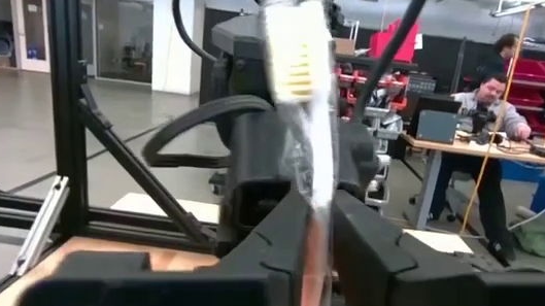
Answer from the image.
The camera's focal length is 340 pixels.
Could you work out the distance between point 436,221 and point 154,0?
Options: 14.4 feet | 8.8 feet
14.4 feet
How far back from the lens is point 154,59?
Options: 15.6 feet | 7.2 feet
15.6 feet
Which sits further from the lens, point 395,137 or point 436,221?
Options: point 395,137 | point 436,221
point 436,221
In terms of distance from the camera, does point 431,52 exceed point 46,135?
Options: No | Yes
Yes
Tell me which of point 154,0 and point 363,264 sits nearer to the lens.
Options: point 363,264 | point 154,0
point 363,264
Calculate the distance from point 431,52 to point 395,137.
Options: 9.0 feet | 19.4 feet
9.0 feet
